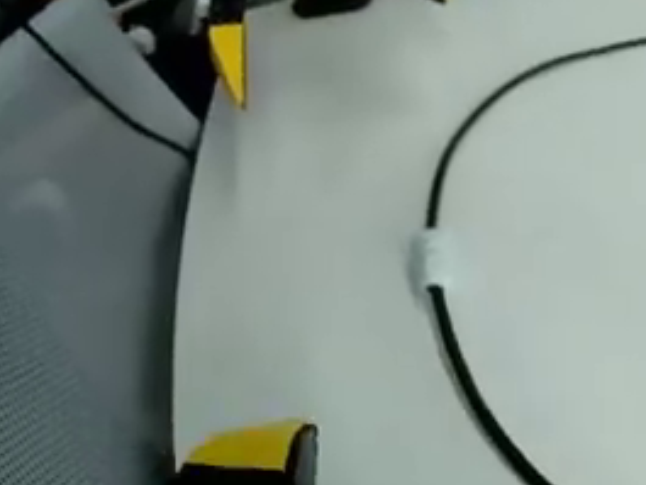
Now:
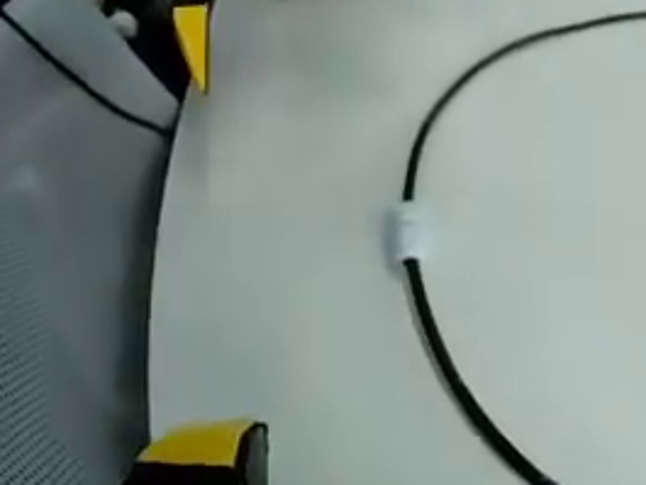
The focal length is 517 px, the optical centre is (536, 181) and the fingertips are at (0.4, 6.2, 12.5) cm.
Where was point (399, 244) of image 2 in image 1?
[423, 271]
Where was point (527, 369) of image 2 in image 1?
[548, 394]
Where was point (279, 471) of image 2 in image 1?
[323, 476]
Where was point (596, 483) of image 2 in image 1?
out of view
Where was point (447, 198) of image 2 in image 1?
[470, 223]
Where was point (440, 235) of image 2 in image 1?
[463, 262]
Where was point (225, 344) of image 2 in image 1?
[251, 364]
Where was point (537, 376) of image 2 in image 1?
[557, 401]
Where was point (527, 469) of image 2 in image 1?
out of view
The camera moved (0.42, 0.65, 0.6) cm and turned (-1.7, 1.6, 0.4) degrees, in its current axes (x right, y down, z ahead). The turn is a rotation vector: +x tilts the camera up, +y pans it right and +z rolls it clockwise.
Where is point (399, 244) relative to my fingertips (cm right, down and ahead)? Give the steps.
Match in image 1: (423, 271)
Lens distortion: too large to triangulate
Depth by eye ≈ 25.7 cm
Right of the camera ≈ -7.0 cm
Down from the camera ≈ 3.2 cm
From the fingertips = (right, down, depth) − fingertips = (-7.0, 3.2, 25.7) − (0.4, 6.2, 12.5) = (-7.4, -3.0, 13.2) cm
Between the fingers? no
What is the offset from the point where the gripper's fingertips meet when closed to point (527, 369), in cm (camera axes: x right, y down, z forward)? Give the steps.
Match in image 1: (548, 394)
Lens distortion: too large to triangulate
Depth by eye ≈ 21.2 cm
Right of the camera ≈ -0.4 cm
Down from the camera ≈ 8.1 cm
From the fingertips = (right, down, depth) − fingertips = (-0.4, 8.1, 21.2) − (0.4, 6.2, 12.5) = (-0.8, 1.9, 8.7) cm
Between the fingers? no
